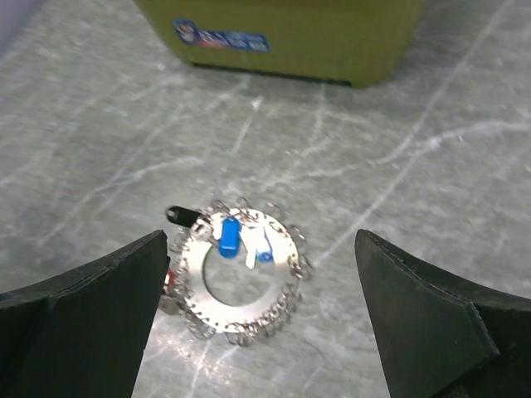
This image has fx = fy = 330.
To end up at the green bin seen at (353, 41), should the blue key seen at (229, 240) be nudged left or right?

right

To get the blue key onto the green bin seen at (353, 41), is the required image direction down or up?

up

